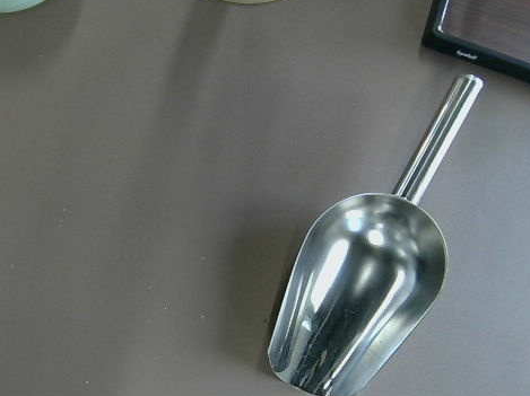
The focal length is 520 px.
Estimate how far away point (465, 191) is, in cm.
39.3
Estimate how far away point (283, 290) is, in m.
0.380
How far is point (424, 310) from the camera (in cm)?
34.8
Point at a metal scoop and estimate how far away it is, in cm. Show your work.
Location: (368, 274)
Edges: (308, 391), (467, 74)
Span in the image = sqrt((467 - 308)^2 + (391 - 74)^2) = 355 px
True span: about 23.5 cm
Depth = focal length * true span / span in the image = 520 * 23.5 / 355 = 34.4 cm
